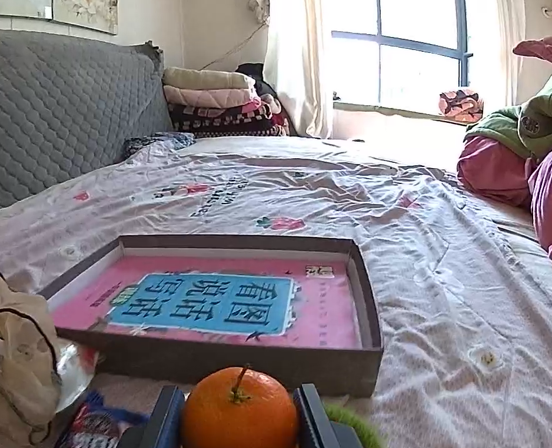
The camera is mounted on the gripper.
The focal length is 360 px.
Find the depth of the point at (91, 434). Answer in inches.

6.1

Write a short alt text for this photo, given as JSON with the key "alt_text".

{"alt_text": "An orange between gripper jaws in front of a shallow open box on a bed, with folded bedding and a window behind"}

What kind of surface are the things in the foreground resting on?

A bed with a floral sheet

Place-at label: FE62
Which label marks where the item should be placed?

The item should be placed at the label FE62.

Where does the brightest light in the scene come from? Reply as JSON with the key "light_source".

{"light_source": "window"}

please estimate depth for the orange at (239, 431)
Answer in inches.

3.4

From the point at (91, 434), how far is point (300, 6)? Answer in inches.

116.6

